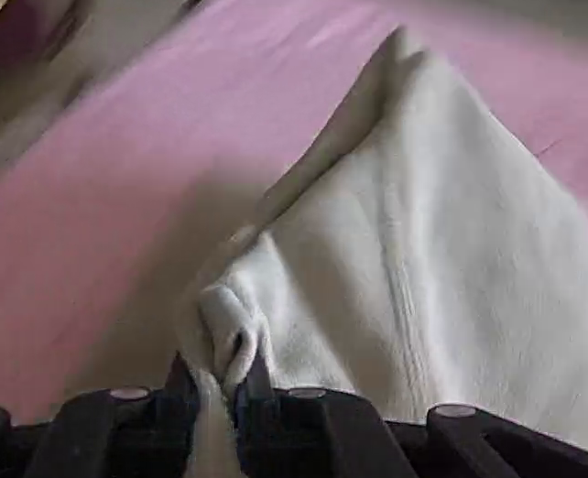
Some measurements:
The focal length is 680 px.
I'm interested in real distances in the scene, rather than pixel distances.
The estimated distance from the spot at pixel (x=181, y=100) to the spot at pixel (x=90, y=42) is 10.8 cm.
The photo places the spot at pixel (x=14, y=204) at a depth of 30.7 cm.
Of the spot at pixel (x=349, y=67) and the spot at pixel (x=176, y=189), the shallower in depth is the spot at pixel (x=176, y=189).
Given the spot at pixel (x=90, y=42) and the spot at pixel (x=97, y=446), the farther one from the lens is the spot at pixel (x=90, y=42).
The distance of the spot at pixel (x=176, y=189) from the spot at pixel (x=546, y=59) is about 35.3 cm.
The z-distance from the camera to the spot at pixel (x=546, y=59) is 52.7 cm.
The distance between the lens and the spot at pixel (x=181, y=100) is 39.9 cm.
